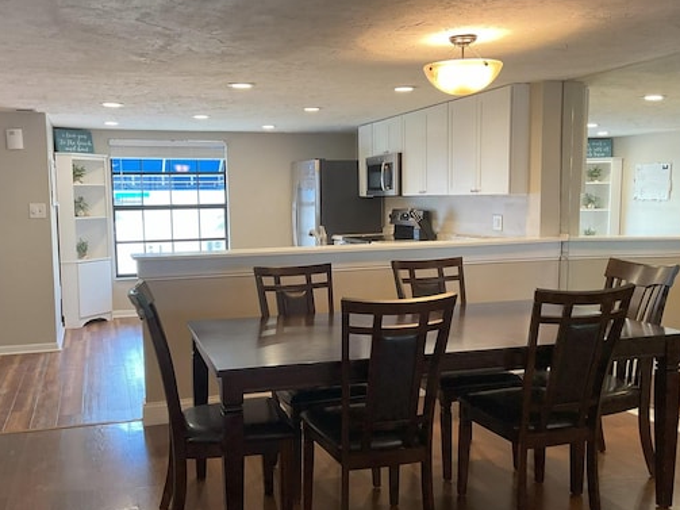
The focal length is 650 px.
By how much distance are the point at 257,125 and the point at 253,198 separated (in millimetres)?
1154

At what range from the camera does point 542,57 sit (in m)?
3.57

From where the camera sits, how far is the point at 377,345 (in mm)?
2246

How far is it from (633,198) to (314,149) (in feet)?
13.9

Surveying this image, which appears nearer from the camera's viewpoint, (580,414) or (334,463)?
(580,414)

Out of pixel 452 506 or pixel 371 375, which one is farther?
pixel 452 506

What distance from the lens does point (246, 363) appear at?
2298mm

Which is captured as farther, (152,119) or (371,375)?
(152,119)

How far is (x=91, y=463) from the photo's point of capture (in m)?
3.20

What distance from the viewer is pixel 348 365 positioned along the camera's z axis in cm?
228

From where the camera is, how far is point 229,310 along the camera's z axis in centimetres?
383

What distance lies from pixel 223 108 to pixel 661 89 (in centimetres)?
321

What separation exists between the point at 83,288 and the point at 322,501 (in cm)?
478

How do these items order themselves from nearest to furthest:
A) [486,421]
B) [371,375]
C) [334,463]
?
[371,375] → [486,421] → [334,463]

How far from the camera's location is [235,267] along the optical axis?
3.81 metres

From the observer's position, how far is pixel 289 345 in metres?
2.57

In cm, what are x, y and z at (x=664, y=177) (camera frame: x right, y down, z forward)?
(201, -48, 416)

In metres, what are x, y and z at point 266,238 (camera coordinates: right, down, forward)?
(-0.88, -0.19, 7.81)

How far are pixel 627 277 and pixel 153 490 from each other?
2.53 metres

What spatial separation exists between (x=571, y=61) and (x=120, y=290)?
542 cm

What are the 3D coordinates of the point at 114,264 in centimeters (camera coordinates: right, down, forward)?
(-257, 11, 729)

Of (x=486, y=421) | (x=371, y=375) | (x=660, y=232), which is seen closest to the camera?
(x=371, y=375)

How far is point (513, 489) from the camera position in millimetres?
2967
